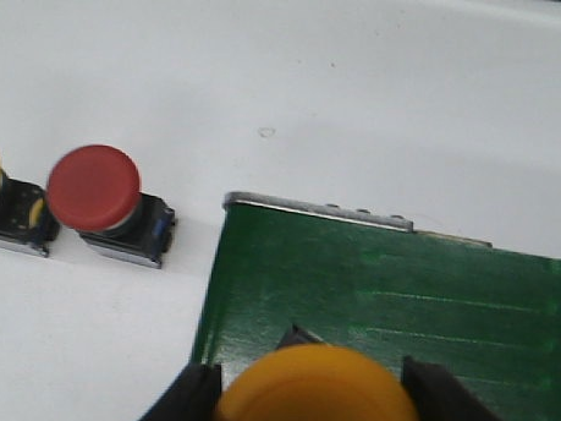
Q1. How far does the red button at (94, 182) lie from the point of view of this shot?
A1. The red button at (94, 182) sits 9.7 in from the camera.

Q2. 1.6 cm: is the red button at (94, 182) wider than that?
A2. yes

